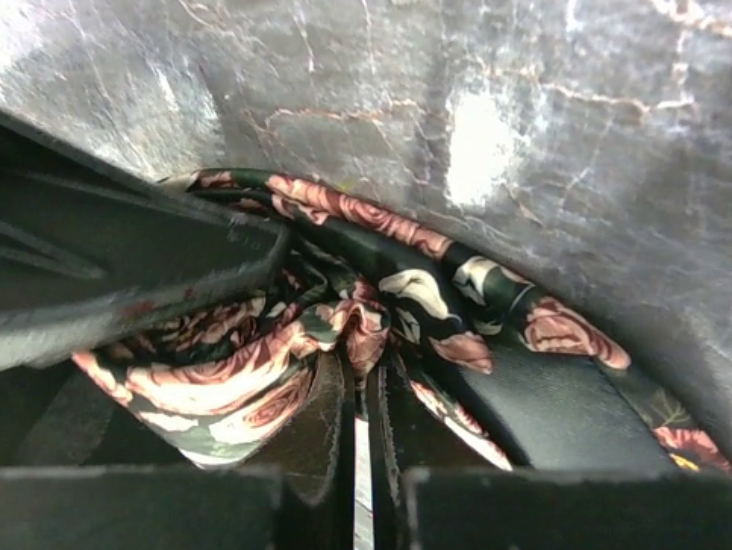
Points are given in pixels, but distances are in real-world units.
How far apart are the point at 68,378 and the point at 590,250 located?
153 mm

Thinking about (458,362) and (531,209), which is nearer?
(531,209)

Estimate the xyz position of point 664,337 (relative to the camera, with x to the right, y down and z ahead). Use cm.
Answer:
(4.8, 1.0, 9.4)

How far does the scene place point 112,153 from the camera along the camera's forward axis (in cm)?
19.3

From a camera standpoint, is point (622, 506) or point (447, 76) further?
point (447, 76)

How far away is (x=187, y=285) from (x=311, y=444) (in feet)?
0.155

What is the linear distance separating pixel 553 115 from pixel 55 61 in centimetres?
15.3

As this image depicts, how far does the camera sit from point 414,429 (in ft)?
0.297

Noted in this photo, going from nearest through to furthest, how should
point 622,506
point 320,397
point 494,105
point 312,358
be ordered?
point 622,506, point 494,105, point 320,397, point 312,358

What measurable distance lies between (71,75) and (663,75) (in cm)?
16.1

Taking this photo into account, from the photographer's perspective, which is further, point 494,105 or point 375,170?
point 375,170

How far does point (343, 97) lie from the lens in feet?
0.339

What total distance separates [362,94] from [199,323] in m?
0.066

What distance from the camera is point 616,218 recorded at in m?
0.084

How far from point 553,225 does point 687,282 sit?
2.1 centimetres

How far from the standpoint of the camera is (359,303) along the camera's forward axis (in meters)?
0.122

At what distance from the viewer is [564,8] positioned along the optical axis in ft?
0.222

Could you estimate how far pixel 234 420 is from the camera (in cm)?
13.1

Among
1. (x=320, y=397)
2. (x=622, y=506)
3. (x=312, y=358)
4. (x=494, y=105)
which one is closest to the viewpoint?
(x=622, y=506)

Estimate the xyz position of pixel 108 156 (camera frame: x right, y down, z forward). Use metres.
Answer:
(-0.085, -0.039, 0.197)

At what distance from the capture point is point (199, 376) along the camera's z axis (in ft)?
0.414

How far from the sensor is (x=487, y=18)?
7.5cm

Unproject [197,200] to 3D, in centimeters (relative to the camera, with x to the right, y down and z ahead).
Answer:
(-3.7, -1.6, 12.9)
